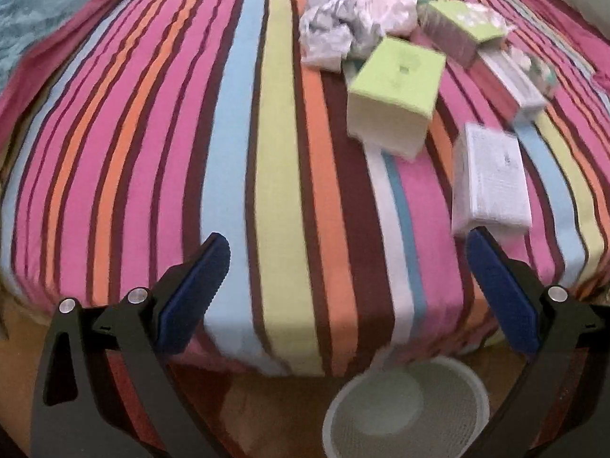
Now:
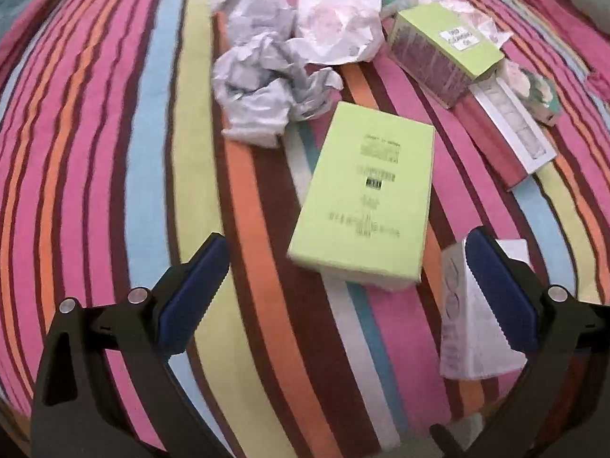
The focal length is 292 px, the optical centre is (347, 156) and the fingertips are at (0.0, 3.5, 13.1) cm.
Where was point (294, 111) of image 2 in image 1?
[354, 46]
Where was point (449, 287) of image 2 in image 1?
[458, 166]
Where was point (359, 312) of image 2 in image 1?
[389, 171]
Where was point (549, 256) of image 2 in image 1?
[546, 178]
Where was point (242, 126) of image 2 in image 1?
[318, 52]
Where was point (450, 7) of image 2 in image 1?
[470, 6]
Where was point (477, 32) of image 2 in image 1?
[487, 21]
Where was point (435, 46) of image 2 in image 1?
[452, 23]
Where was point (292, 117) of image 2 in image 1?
[352, 51]
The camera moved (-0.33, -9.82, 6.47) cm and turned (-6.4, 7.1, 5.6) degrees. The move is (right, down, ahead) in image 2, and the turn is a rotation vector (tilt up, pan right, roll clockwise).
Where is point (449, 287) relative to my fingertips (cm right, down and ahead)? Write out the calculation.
Same point in image 1: (458, 166)
Lens distortion: too large to triangulate
Depth ≈ 14.6 cm
Right of the camera ≈ 5.8 cm
Down from the camera ≈ 7.4 cm
From the fingertips = (right, down, depth) − fingertips = (5.8, 7.4, 14.6) − (0.0, 3.5, 13.1) = (5.8, 3.9, 1.5) cm
Between the fingers? no
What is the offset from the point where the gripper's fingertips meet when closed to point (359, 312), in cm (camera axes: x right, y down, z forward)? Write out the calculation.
Same point in image 1: (389, 171)
Lens distortion: too large to triangulate
Depth ≈ 14.2 cm
Right of the camera ≈ 0.6 cm
Down from the camera ≈ 8.4 cm
From the fingertips = (right, down, depth) − fingertips = (0.6, 8.4, 14.2) − (0.0, 3.5, 13.1) = (0.6, 4.9, 1.1) cm
Between the fingers? no
